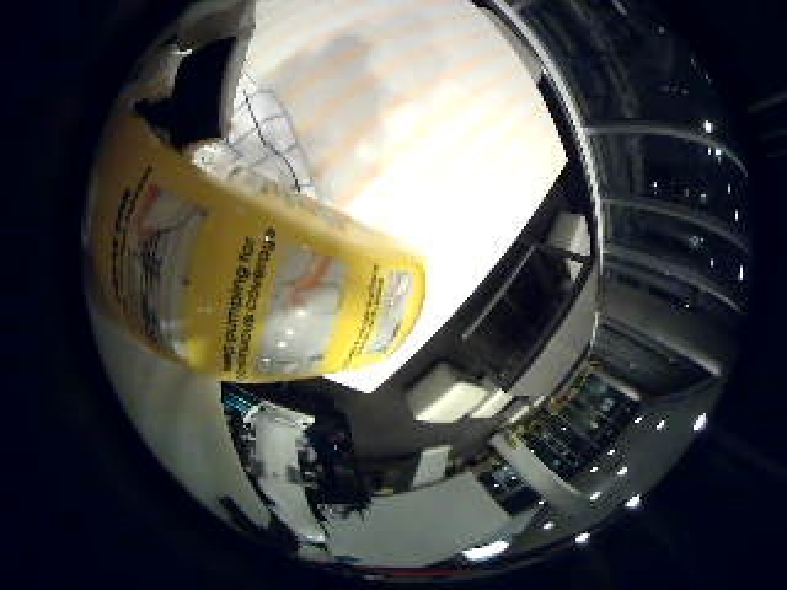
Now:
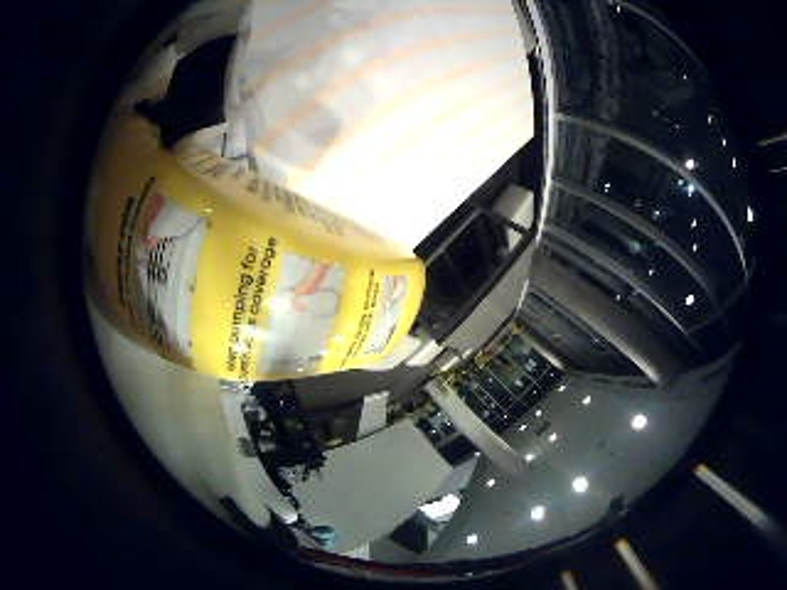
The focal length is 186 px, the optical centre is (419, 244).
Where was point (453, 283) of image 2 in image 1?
[517, 327]
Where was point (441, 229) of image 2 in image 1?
[498, 273]
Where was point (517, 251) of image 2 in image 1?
[580, 282]
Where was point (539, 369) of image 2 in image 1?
[616, 407]
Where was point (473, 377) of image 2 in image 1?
[545, 426]
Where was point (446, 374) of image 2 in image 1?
[515, 426]
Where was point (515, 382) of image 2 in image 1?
[590, 425]
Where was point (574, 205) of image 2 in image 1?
[628, 218]
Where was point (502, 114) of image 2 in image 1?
[532, 149]
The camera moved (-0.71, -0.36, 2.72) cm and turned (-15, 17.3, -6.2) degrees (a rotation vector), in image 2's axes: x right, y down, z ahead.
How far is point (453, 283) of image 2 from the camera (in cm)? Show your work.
Match in image 1: (517, 327)
Lens distortion: too large to triangulate
Estimated depth ≈ 202.4 cm
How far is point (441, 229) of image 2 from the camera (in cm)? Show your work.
Match in image 1: (498, 273)
Lens distortion: small
Corrected for the turn = (498, 273) rotated by (15, -17.3, 6.2) degrees = (436, 228)
Shift in x = 436 - 441 = -5 px, too small to triangulate
Estimated depth ≈ 151.2 cm
